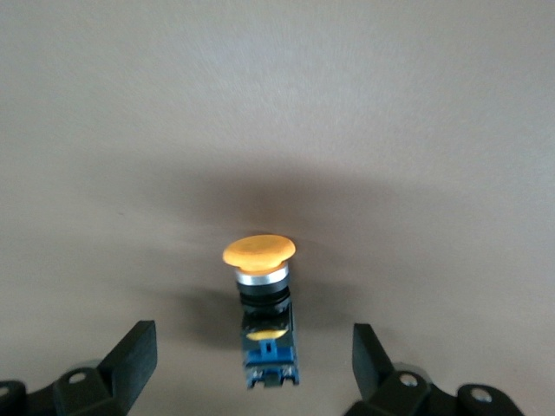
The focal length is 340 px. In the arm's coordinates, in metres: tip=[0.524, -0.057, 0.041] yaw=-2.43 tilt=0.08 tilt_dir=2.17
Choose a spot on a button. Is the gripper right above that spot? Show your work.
Button: pixel (260, 295)
Going straight down, the gripper lands at: (259, 316)
Offset right in the picture ≈ 0.001 m
Offset up in the picture ≈ 0.011 m
Picture right, in the arm's axes = (cos(yaw), sin(yaw)) = (cos(-2.43), sin(-2.43)) = (-0.757, -0.653)
Picture up, in the arm's axes = (-sin(yaw), cos(yaw)) = (0.653, -0.757)
Move = offset right × picture right + offset up × picture up = 0.001 × (-0.757, -0.653) + 0.011 × (0.653, -0.757) = (0.006, -0.009) m
New position = tip + move = (0.524, -0.057) + (0.006, -0.009) = (0.530, -0.066) m
Distance to move = √(0.006² + (-0.009)²) = 0.011 m
Lined up (within 0.02 m)? 0.011 < 0.02, so yes
